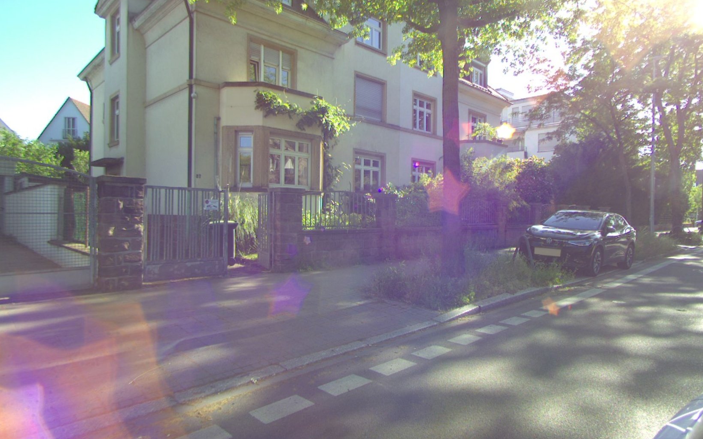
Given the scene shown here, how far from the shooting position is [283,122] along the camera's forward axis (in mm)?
13732

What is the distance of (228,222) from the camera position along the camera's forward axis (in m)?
10.3

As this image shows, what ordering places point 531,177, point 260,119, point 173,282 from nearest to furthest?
point 173,282
point 260,119
point 531,177

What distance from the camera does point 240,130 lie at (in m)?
13.3

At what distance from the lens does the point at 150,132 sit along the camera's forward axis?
1550 centimetres

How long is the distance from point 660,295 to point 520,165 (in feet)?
48.6

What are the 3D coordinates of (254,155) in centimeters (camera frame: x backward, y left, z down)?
(-1319, 305, -193)

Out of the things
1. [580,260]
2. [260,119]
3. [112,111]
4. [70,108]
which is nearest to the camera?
[580,260]

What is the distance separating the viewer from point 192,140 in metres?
13.0

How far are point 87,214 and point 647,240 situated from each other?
17.9 metres

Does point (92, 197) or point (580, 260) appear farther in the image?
point (580, 260)

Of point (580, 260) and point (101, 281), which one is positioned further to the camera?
point (580, 260)

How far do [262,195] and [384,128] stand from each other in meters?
10.5

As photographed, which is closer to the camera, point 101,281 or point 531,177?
point 101,281

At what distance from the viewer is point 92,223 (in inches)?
265

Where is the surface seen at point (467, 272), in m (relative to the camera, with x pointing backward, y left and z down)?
(-7.84, -2.10, 0.92)

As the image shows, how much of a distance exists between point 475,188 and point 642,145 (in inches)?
881

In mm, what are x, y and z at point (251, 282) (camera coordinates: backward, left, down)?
(-7823, 1860, 1109)

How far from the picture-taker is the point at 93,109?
21337 millimetres

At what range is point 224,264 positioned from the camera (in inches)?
333

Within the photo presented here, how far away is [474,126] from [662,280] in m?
15.0

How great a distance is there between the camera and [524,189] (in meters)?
24.1

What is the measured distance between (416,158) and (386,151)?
2328 mm
